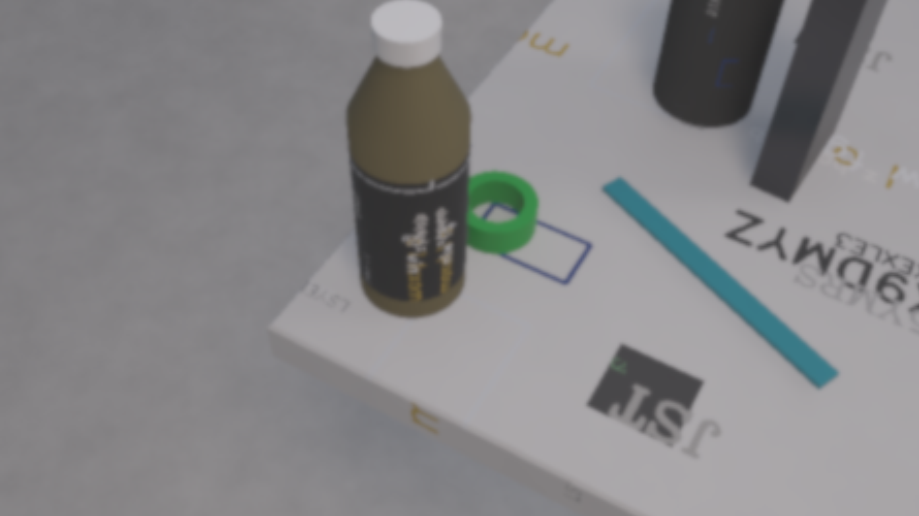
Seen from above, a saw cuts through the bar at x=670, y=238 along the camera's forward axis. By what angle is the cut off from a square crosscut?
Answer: Approximately 55 deg.
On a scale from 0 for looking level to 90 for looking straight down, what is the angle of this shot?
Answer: Approximately 50 deg.
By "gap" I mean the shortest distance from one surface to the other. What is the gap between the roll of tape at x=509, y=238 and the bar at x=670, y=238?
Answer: Approximately 46mm.
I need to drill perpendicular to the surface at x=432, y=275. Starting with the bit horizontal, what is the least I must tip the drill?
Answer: Approximately 0 deg.
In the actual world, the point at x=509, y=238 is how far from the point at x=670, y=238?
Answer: Approximately 95mm.
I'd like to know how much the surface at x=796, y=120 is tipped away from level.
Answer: Approximately 90 deg.
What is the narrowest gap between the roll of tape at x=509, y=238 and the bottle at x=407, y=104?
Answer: Approximately 8mm.
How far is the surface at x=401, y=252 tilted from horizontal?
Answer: Approximately 90 deg.
